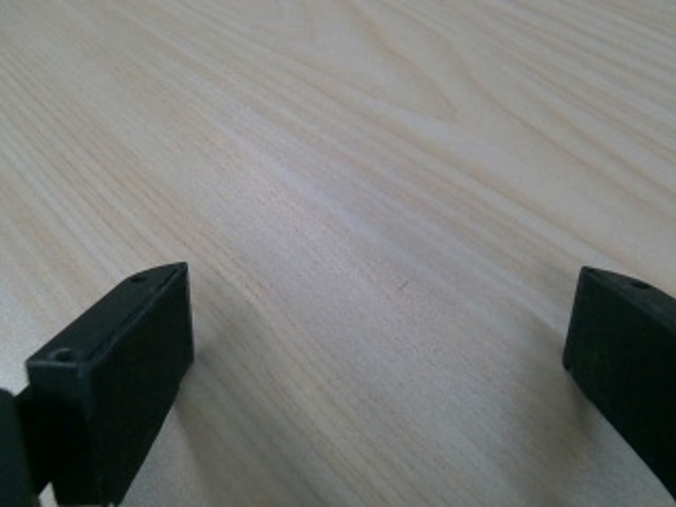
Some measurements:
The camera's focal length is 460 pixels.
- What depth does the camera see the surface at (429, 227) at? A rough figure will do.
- Looks like 0.12 m.
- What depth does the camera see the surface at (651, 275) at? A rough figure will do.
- Looks like 0.11 m.
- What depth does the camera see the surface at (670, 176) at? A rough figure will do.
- Looks like 0.13 m.
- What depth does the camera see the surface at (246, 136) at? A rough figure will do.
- Looks like 0.13 m.
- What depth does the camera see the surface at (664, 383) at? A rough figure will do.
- Looks like 0.07 m.
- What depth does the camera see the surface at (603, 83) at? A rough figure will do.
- Looks like 0.15 m.
